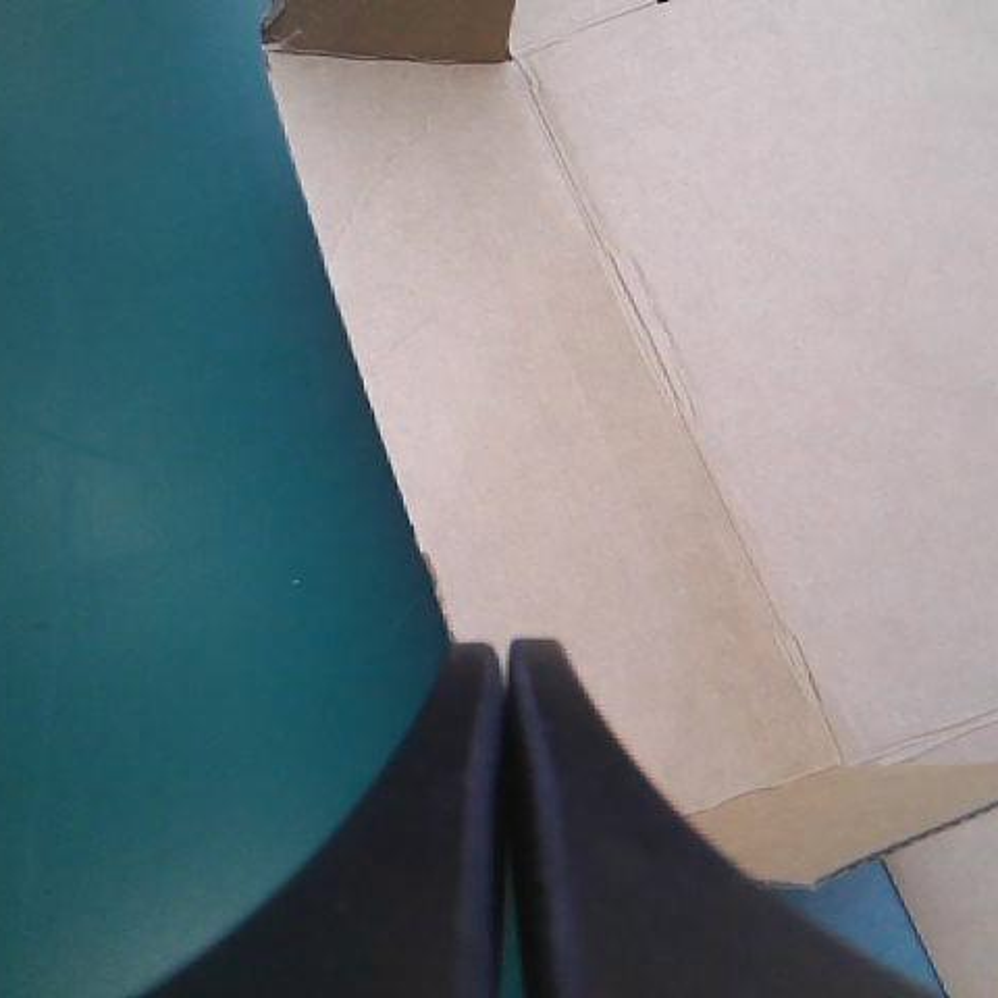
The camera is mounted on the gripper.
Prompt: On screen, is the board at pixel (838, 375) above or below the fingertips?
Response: above

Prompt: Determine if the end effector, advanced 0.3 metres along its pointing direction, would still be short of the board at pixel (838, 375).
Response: no

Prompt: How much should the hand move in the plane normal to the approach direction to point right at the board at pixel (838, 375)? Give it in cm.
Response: 11 centimetres right, 2 centimetres down

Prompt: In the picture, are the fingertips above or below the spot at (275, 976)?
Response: above

